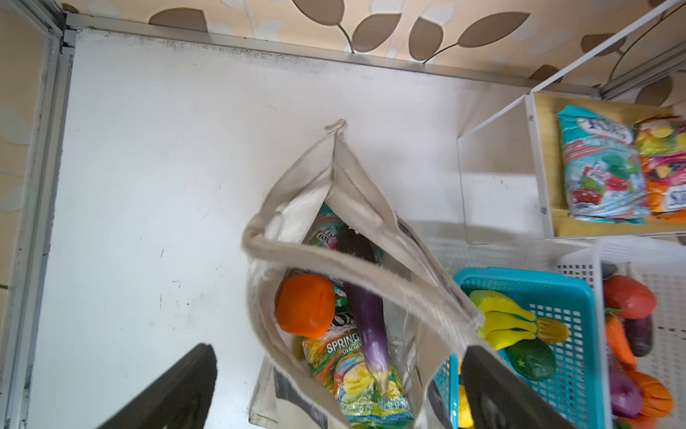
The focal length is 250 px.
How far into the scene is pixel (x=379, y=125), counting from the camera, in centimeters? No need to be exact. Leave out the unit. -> 50
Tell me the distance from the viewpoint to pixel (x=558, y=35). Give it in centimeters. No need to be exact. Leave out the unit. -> 50
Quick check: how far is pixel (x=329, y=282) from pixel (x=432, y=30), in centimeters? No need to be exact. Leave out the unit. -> 47
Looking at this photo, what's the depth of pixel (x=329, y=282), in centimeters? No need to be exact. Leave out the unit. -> 34
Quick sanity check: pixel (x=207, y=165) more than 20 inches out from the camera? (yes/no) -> No
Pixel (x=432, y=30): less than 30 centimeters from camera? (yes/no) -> No
